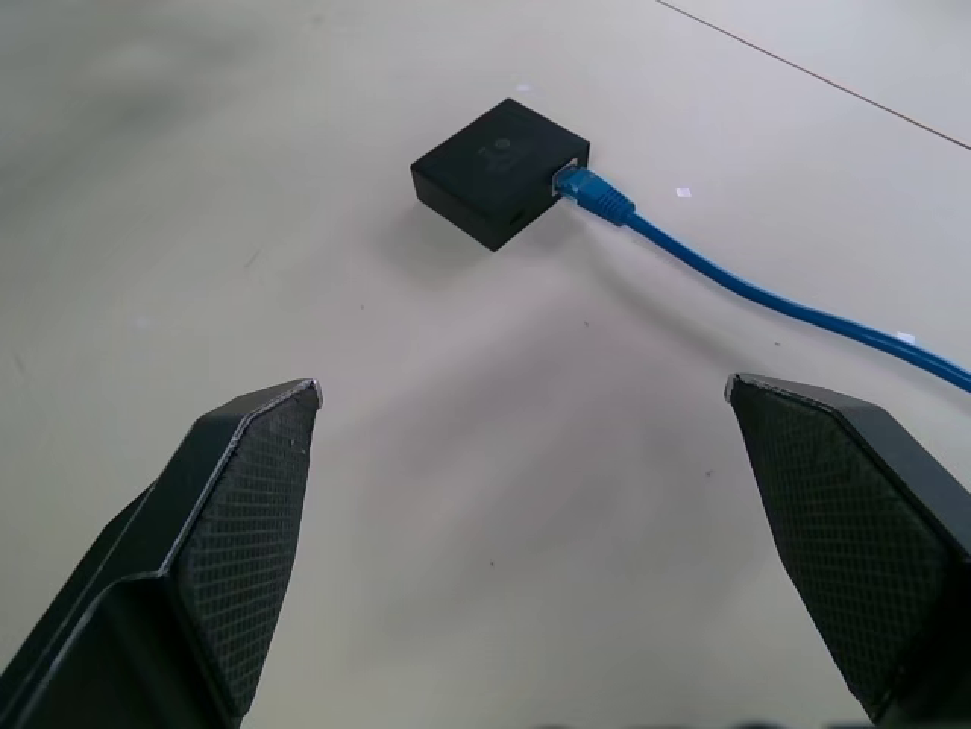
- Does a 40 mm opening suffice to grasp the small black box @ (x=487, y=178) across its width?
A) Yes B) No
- B
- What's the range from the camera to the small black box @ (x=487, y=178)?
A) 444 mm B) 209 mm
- B
